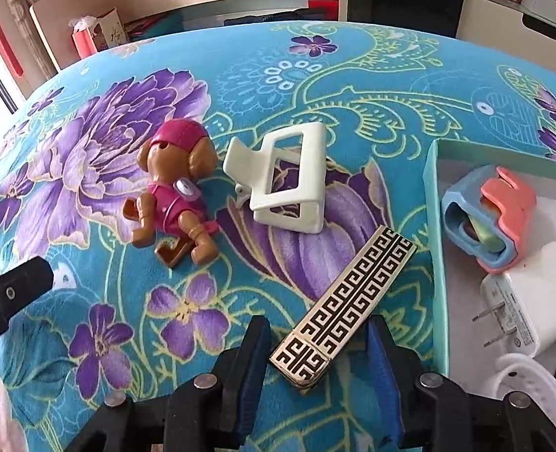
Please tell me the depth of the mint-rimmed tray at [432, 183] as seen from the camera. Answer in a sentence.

The mint-rimmed tray at [432, 183] has a depth from the camera of 4.8 in.

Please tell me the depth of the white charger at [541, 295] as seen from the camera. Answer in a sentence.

The white charger at [541, 295] has a depth from the camera of 3.3 in.

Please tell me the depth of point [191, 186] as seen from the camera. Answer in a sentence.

Point [191, 186] has a depth from the camera of 5.5 in.

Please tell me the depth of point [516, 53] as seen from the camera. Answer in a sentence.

Point [516, 53] has a depth from the camera of 31.6 in.

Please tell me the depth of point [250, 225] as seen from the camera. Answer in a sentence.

Point [250, 225] has a depth from the camera of 6.1 in.

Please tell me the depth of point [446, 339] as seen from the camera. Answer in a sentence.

Point [446, 339] has a depth from the camera of 3.3 in.

